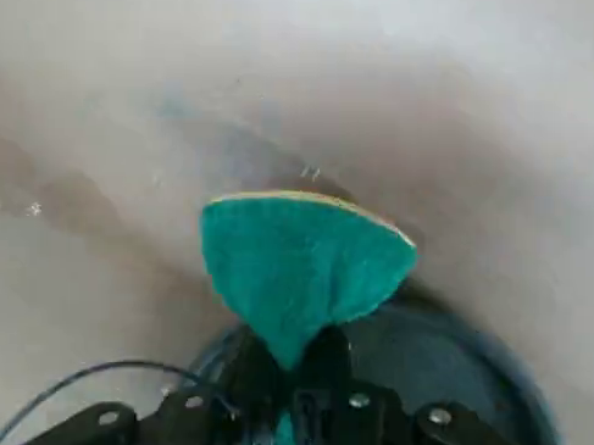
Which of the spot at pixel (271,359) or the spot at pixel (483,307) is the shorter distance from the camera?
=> spot at pixel (271,359)
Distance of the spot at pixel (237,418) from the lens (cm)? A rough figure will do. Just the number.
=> 11
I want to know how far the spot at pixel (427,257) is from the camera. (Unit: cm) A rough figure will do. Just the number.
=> 19
